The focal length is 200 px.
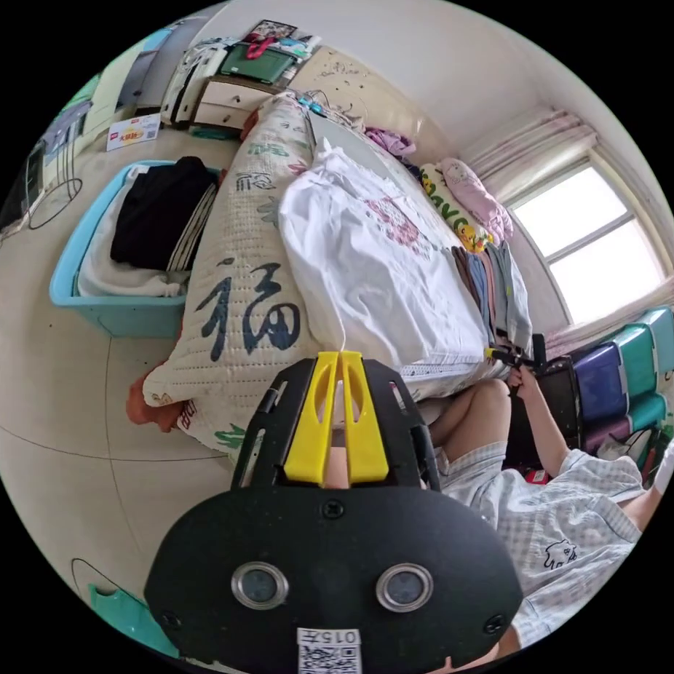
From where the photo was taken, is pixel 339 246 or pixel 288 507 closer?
pixel 288 507

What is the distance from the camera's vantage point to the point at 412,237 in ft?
1.59

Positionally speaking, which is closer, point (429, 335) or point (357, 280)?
point (357, 280)

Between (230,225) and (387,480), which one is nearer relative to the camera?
(387,480)

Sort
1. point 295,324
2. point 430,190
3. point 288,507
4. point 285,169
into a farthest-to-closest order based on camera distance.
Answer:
1. point 430,190
2. point 285,169
3. point 295,324
4. point 288,507

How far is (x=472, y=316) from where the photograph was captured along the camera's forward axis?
550 millimetres

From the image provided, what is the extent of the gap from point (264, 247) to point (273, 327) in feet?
0.33

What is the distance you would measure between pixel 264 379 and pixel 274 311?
6.2 centimetres

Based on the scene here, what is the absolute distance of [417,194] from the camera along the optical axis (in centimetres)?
106.9

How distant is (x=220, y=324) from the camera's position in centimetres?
16.7

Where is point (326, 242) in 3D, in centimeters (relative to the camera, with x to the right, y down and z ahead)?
(-1.4, -12.7, 25.8)

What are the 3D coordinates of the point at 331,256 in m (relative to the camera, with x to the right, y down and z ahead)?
(-0.007, -0.103, 0.250)

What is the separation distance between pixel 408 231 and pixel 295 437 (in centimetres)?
57.3

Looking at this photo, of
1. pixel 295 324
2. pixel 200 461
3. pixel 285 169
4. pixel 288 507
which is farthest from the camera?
pixel 200 461

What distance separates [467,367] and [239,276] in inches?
20.80

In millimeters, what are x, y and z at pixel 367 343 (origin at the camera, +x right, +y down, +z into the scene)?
(34, 7, 227)

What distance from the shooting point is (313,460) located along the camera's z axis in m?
0.06

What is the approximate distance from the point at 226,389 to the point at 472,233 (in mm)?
1794

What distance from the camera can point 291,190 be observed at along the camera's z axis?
0.863 ft

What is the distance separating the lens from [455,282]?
0.57 metres

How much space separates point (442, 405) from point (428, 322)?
527mm

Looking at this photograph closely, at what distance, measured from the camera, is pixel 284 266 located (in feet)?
0.68

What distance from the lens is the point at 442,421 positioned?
0.67m
